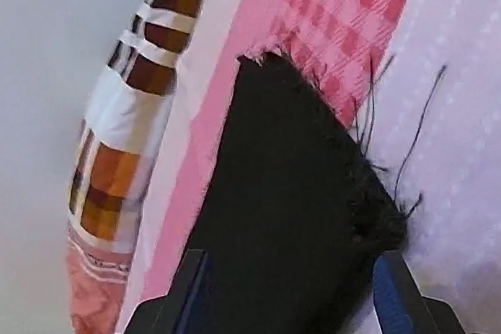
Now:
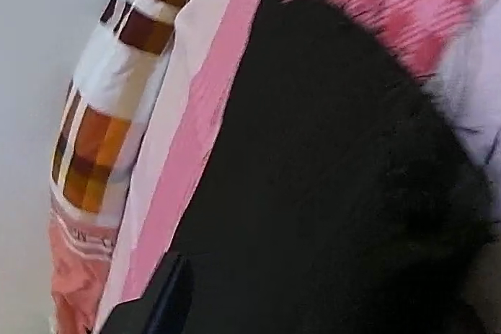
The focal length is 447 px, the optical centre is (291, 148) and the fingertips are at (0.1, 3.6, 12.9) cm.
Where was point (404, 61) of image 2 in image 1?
[336, 117]
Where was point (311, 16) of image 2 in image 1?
[278, 79]
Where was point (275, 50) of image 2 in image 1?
[252, 104]
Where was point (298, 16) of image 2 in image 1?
[269, 78]
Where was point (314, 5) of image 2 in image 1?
[282, 67]
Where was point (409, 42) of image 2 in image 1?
[339, 103]
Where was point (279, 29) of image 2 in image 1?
[255, 87]
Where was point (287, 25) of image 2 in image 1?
[261, 84]
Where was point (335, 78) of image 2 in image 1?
[292, 128]
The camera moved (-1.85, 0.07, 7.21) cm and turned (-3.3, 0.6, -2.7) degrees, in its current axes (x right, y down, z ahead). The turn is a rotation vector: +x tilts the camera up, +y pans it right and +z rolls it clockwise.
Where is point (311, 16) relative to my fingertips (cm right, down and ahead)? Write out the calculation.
In image 1: (278, 79)
Lens distortion: small
With the camera's turn undone = (278, 79) rotated by (3.3, -0.6, 2.7) degrees = (277, 52)
Shift in y = 52 - 16 = 36 px
Pixels from centre = 52 - 148 = -96 px
Depth = (focal length × move down - pixels from centre × move ahead) / shift = (447 × 0.07 - (-96) × 7.21) / 36 = (31.29 - (-692.16)) / 36 = 723.45 / 36 = 20.1 cm
Right of the camera ≈ 0.9 cm
Down from the camera ≈ -6.1 cm
Offset = (right, down, depth) - fingertips = (0.9, -6.1, 20.1) - (0.1, 3.6, 12.9) = (0.8, -9.7, 7.2) cm
Between the fingers? no
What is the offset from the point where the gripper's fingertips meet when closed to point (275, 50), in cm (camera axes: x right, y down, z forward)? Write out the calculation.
In image 1: (252, 104)
Lens distortion: small
With the camera's turn undone = (252, 104) rotated by (3.3, -0.6, 2.7) degrees = (250, 76)
Shift in y = 76 - 50 = 26 px
Pixels from centre = 76 - 148 = -72 px
Depth = (focal length × move down - pixels from centre × move ahead) / shift = (447 × 0.07 - (-72) × 7.21) / 26 = (31.29 - (-519.12)) / 26 = 550.41 / 26 = 21.2 cm
Right of the camera ≈ -0.8 cm
Down from the camera ≈ -4.8 cm
Offset = (right, down, depth) - fingertips = (-0.8, -4.8, 21.2) - (0.1, 3.6, 12.9) = (-0.9, -8.4, 8.3) cm
Between the fingers? no
